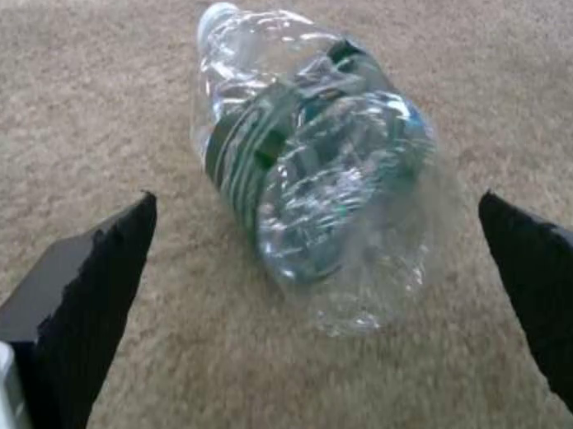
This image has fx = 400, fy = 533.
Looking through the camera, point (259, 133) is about 5.6 inches away.
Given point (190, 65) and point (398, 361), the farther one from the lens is point (190, 65).
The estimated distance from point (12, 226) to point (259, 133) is 5.2 inches.
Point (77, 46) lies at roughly 12.5 inches from the camera.
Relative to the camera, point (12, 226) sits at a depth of 7.5 inches.
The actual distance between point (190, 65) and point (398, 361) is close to 8.4 inches.
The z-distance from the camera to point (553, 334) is 3.6 inches.
